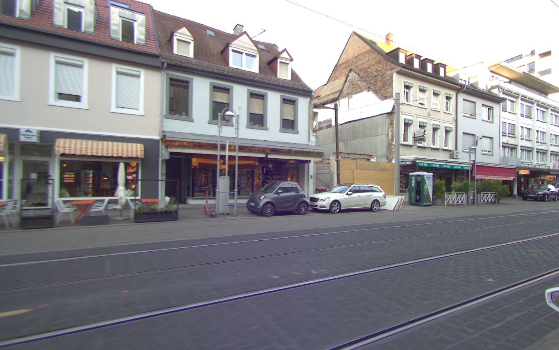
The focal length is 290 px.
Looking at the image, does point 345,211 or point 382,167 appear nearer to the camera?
point 345,211

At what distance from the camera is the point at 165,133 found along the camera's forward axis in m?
13.2

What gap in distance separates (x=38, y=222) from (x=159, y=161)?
20.3 feet

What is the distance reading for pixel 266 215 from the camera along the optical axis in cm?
1262

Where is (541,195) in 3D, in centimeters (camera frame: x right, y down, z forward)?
(2581, 172, 2849)

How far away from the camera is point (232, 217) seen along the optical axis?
37.8 ft

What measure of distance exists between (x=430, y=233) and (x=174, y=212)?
8.65m

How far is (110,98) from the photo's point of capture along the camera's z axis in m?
13.6

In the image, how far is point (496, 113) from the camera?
3240cm

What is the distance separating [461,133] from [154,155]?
2876cm

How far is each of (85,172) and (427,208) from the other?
67.3 ft

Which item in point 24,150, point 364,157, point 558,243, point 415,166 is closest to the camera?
point 558,243

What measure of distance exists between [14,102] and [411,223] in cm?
1622

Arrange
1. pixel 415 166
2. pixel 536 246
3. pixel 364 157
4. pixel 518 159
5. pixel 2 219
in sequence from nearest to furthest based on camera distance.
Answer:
pixel 536 246, pixel 2 219, pixel 364 157, pixel 415 166, pixel 518 159

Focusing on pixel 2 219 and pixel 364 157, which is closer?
pixel 2 219

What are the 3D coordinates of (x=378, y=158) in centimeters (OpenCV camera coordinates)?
(816, -155, 2429)

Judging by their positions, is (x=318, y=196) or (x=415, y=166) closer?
(x=318, y=196)

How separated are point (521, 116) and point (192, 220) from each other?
43.4 metres

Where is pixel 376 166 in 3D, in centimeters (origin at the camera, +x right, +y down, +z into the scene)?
(737, -80, 2240)

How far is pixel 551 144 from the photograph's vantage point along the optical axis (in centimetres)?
4125

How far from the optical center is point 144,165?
1426cm

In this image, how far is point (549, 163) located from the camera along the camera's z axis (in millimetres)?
36849

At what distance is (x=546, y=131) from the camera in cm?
3931
